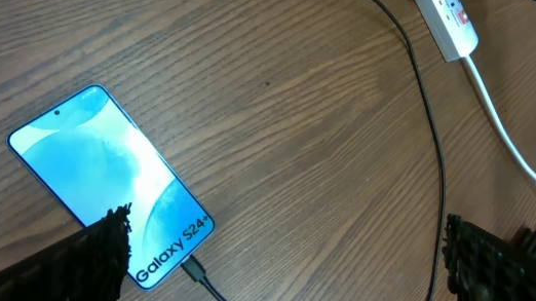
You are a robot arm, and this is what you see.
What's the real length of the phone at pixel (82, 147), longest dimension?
I'd put the phone at pixel (82, 147) at 15.6 centimetres.
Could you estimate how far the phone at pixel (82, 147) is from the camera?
That's 25.4 centimetres.
